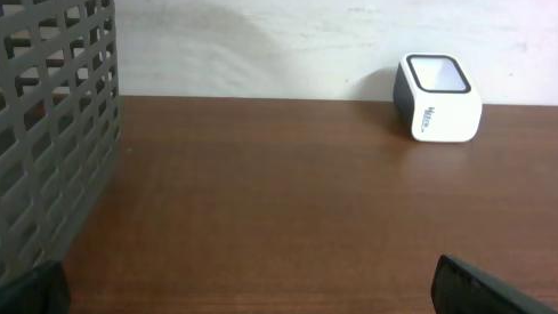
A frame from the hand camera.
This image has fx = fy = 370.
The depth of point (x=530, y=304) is 2.8 inches.
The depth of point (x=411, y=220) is 15.1 inches.
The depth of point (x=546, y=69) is 24.7 inches.
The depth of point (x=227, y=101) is 24.2 inches.
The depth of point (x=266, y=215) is 14.8 inches.
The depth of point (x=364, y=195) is 16.3 inches.
